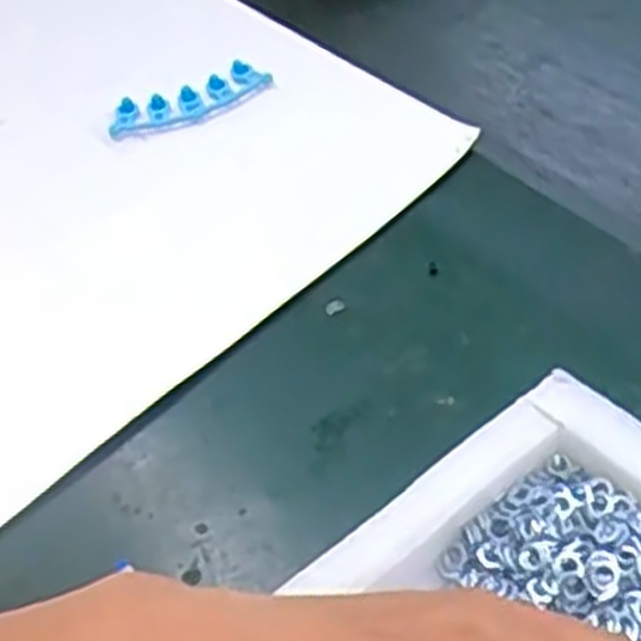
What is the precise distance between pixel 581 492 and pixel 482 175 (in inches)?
7.87

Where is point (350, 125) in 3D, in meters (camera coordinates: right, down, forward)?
(0.022, -0.140, 0.702)

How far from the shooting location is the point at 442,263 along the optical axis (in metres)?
0.475

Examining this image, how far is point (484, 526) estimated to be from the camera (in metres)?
0.362

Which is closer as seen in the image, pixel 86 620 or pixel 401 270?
pixel 86 620

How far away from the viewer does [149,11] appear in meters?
0.966

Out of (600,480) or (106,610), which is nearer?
(106,610)

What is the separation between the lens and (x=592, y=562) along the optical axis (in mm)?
345

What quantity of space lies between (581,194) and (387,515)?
22.3cm

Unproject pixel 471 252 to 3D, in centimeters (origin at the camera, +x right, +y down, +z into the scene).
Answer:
(7.3, -3.3, 47.5)

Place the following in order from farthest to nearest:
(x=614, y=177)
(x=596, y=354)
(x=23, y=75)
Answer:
(x=23, y=75)
(x=614, y=177)
(x=596, y=354)

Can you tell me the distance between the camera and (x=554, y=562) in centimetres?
34.9

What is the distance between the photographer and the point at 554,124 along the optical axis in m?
0.523

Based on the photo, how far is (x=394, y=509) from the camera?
1.183ft

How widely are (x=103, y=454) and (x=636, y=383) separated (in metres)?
0.232

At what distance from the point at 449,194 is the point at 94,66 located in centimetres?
62.2

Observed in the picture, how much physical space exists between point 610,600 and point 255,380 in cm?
18.0

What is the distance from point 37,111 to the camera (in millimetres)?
986

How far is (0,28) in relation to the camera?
860mm

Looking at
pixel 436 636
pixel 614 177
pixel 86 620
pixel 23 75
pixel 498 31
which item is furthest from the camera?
pixel 23 75

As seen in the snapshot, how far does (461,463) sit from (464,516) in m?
0.019

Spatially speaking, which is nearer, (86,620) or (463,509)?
(86,620)

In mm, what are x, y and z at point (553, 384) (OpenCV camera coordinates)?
(90, 25, 381)
